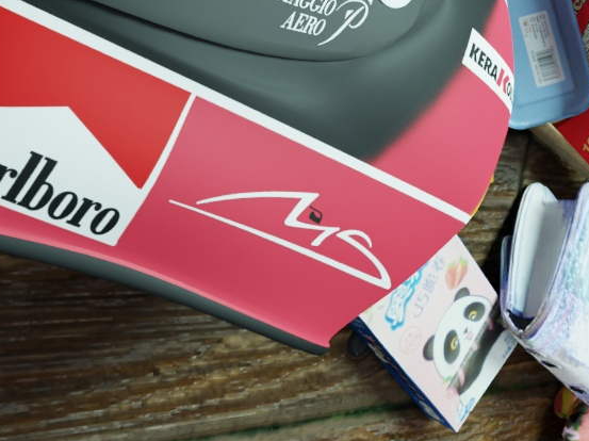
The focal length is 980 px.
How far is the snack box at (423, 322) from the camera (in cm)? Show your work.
Edges: (361, 313), (461, 428)
Physical size ≈ 10.2 cm
Size in the image = √((461 − 361)² + (428 − 313)²) = 152 px
Depth = focal length × physical size / size in the image = 980 × 10.2 / 152 = 65.8 cm
